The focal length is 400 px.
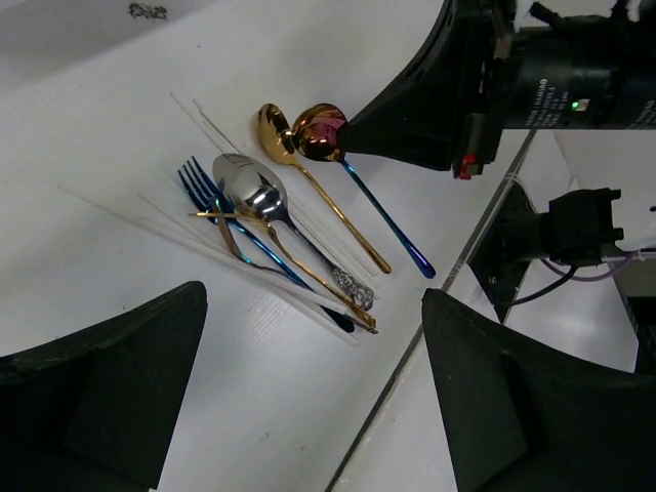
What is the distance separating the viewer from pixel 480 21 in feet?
0.641

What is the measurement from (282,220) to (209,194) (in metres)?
0.066

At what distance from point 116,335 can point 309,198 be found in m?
0.288

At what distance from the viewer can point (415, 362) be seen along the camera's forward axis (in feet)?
1.427

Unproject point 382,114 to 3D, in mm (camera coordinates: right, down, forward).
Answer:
(35, -87, 259)

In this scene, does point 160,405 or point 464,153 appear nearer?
point 160,405

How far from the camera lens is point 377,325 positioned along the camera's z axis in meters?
0.410

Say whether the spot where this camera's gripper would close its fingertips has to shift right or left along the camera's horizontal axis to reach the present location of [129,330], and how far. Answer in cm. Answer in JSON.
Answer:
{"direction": "left", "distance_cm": 4.3}

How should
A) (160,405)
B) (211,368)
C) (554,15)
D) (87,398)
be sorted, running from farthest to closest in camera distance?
(211,368) > (554,15) > (160,405) > (87,398)

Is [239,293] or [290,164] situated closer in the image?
[239,293]

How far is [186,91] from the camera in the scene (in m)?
0.310

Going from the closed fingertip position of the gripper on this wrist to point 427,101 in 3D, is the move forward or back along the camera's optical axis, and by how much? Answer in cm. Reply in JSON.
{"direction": "forward", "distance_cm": 9.5}

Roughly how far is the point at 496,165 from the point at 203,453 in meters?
0.540

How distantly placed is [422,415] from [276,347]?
20.1 cm

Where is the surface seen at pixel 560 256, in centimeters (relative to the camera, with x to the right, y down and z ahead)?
(28.7, 0.9, 49.4)

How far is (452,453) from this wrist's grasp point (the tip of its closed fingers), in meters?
0.069

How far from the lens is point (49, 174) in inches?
9.76

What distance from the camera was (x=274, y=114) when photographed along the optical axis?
13.00 inches

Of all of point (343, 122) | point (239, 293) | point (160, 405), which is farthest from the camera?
point (239, 293)

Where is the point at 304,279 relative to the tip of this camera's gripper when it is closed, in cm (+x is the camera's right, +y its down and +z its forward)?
(-1.5, 1.0, 21.1)

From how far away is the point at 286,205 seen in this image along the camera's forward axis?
34.3 centimetres

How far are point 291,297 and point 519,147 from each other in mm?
508

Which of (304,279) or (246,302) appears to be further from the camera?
(304,279)

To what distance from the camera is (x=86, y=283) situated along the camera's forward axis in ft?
0.834

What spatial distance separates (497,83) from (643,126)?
0.307 ft

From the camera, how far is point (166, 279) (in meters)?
0.285

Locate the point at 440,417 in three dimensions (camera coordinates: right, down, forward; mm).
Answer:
(126, 189, 451)
